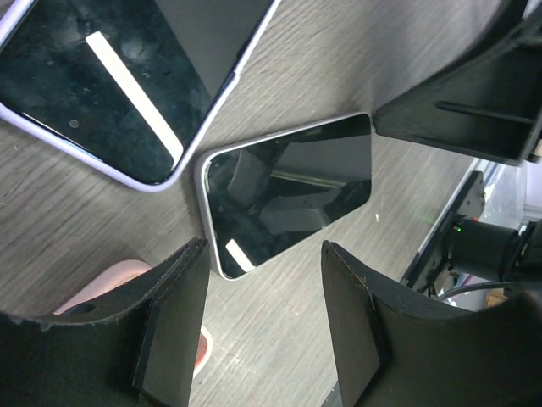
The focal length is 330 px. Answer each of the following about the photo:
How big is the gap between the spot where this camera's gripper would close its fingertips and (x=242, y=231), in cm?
3.2

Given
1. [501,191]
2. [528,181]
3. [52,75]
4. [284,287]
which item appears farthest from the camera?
[528,181]

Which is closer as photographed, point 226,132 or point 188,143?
point 188,143

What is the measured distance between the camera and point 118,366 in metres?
0.059

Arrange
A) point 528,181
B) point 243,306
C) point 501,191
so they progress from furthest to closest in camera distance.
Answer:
1. point 528,181
2. point 501,191
3. point 243,306

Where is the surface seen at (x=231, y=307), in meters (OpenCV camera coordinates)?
(-0.024, 0.060, 0.196)

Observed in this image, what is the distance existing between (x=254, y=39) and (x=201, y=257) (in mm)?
105

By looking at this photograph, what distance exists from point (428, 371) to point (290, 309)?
0.183 meters

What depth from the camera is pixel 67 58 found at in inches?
4.34

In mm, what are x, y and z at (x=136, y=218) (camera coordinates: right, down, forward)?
(-61, 6, 149)

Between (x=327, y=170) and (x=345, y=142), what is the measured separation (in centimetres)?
2.6

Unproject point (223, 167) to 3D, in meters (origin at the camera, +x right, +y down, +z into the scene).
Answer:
(-0.024, -0.018, 0.162)

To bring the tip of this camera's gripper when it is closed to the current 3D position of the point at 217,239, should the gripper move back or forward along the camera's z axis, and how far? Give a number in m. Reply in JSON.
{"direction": "forward", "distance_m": 0.019}

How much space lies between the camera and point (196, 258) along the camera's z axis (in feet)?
0.389

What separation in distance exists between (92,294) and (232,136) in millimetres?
98

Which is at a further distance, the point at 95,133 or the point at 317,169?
the point at 317,169

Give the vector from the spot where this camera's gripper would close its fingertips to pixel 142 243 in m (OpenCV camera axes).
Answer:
(-0.056, -0.001, 0.003)

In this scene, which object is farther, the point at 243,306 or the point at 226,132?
the point at 243,306

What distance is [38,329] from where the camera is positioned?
0.042 meters

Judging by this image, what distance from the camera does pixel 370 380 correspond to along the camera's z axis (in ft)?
0.251

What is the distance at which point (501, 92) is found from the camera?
178mm

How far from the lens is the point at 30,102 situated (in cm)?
10.6

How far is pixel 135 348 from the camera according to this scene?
6.5cm

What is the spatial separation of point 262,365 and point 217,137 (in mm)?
155

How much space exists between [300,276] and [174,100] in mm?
147

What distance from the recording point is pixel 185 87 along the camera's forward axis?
14.0 cm

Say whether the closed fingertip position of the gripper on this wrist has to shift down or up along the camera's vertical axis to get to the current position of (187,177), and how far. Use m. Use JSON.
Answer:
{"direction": "up", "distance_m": 0.032}
